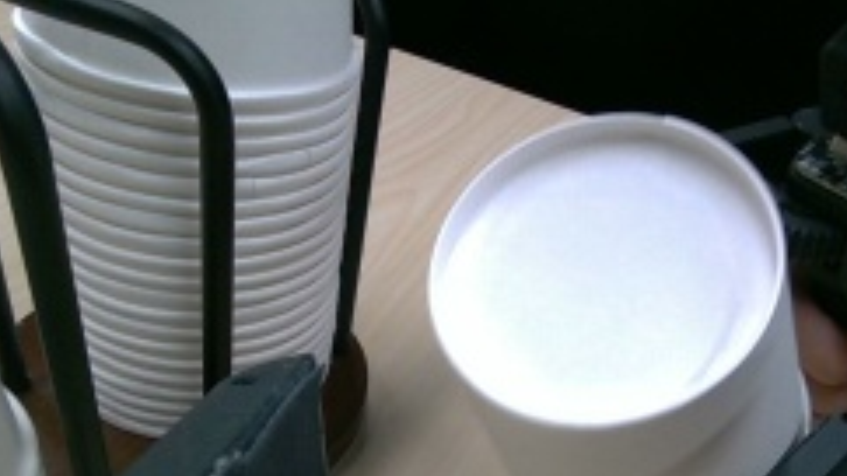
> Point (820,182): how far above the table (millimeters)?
110
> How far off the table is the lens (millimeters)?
176
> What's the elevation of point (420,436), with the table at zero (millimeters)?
0
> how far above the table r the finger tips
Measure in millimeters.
104
